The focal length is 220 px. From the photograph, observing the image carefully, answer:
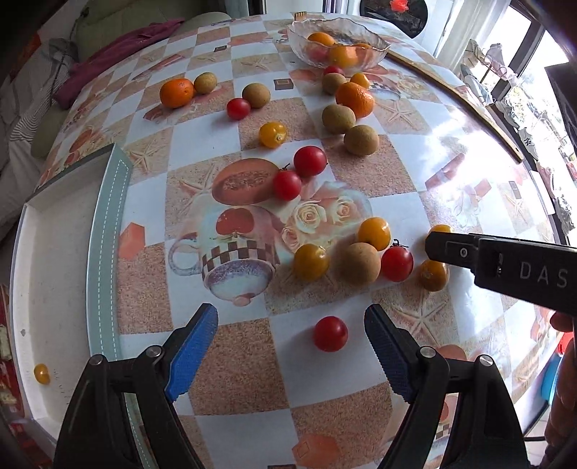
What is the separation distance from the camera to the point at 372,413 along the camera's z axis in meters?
0.109

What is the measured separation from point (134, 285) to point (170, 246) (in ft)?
0.137

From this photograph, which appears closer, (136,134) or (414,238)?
(414,238)

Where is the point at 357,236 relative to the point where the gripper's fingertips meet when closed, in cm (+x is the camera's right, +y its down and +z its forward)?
(4.2, -4.1, 0.5)

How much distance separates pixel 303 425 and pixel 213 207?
6.36 inches

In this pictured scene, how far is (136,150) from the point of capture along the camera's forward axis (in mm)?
171

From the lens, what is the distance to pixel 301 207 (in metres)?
0.150

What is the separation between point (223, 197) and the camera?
0.153 m

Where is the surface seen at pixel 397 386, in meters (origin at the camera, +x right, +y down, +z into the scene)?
(0.041, 0.054, 0.066)

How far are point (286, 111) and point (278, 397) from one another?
228mm

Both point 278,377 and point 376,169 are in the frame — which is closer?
point 278,377

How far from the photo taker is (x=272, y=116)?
178 mm

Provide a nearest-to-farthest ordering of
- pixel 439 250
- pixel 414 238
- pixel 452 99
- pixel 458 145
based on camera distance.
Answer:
pixel 439 250
pixel 414 238
pixel 458 145
pixel 452 99

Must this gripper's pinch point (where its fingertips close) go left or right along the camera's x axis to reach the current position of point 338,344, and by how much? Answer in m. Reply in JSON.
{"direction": "right", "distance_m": 0.026}

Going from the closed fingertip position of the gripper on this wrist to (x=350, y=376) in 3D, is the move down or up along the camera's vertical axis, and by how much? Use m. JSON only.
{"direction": "down", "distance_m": 0.046}

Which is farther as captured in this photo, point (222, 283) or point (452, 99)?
point (452, 99)

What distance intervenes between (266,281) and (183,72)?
0.308m

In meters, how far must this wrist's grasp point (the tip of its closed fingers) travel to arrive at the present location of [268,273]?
0.023

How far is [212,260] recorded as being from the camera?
140mm

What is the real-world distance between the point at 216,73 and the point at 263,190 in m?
0.199

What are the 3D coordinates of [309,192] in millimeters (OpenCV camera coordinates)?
(13, -38, 154)

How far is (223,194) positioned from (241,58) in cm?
22.8

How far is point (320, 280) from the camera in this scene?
0.448 ft

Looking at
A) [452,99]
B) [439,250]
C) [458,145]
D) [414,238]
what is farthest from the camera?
[452,99]

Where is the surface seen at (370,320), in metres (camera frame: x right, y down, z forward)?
(0.041, 0.038, 0.103)

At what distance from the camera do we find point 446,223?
148mm

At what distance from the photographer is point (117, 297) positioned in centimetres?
13.0
